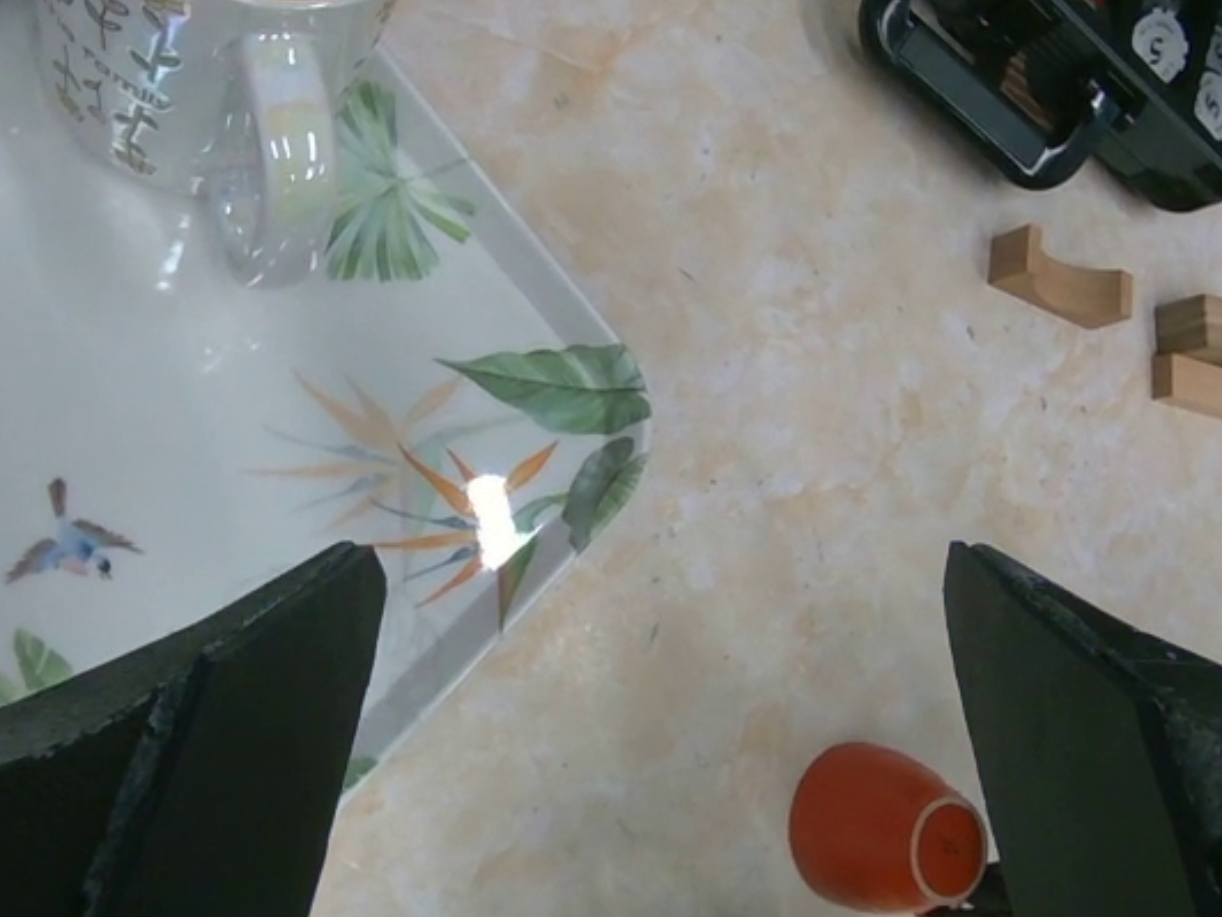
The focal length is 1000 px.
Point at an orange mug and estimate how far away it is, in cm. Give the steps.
Position in the image: (890, 833)
Opposite edges: (862, 912), (913, 759)
Apparent span = √((913 − 862)² + (912 − 759)²) = 161 px
Actual span ≈ 5.9 cm
Distance = focal length × actual span ÷ apparent span = 1000 × 5.9 ÷ 161 = 36.6 cm
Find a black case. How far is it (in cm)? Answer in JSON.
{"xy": [1011, 51], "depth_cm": 47.3}
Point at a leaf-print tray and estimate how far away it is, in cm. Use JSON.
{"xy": [24, 440], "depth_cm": 28.3}
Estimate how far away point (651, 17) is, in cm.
41.6
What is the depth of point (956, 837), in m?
0.365
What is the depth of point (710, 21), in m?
0.430
